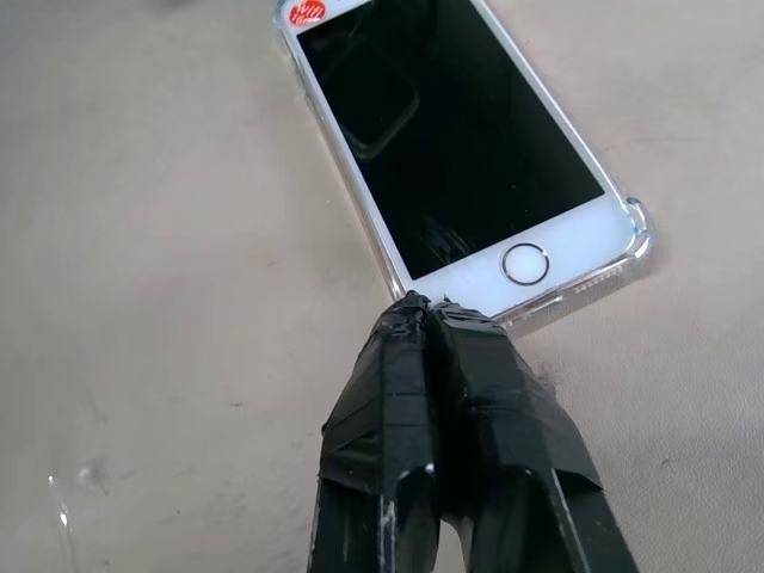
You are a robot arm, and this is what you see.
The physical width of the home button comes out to 10 mm.
